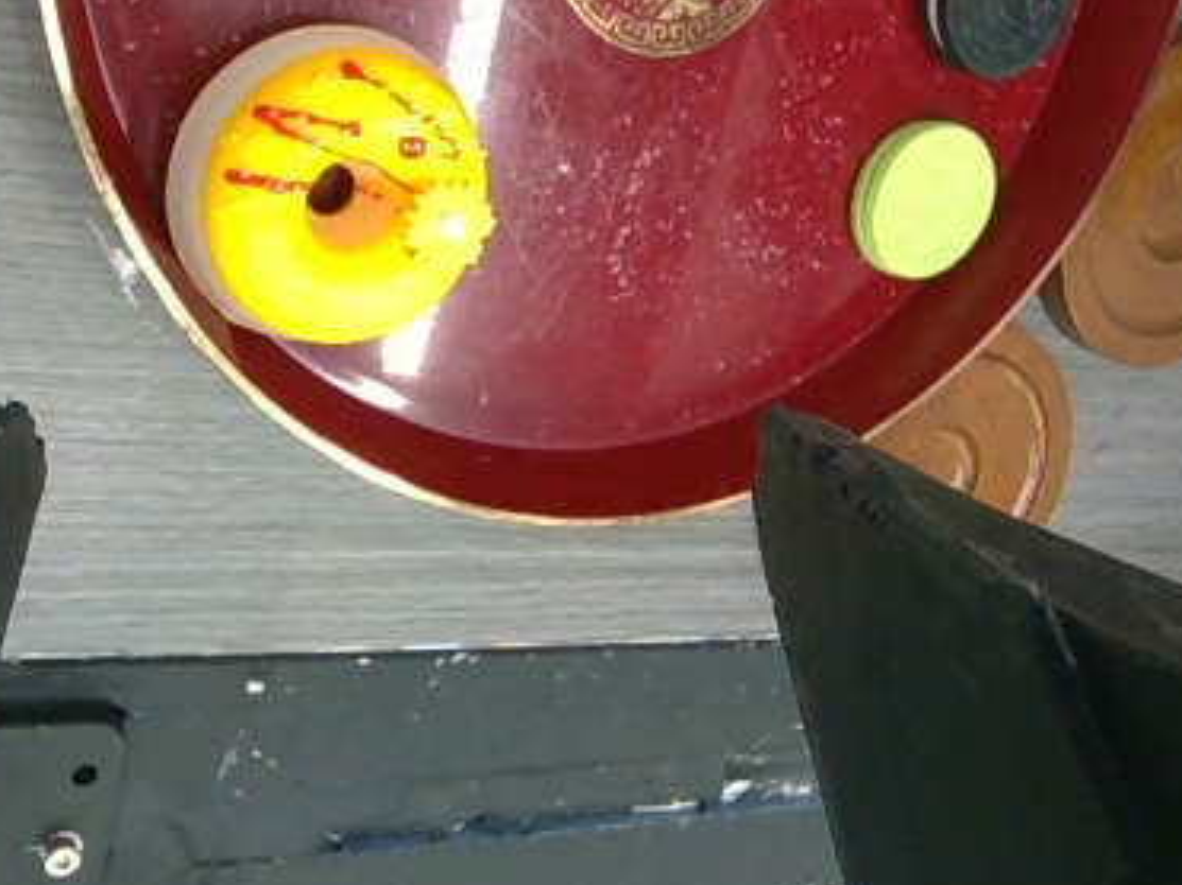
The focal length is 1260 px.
Is the 100 millimetres finger gap wide enough to fit the yellow donut?
(A) Yes
(B) No
A
Would a person carrying the red tray near (x=673, y=284) over to the yellow donut have to move it toward the right or the left side of the photo?
(A) right
(B) left
B
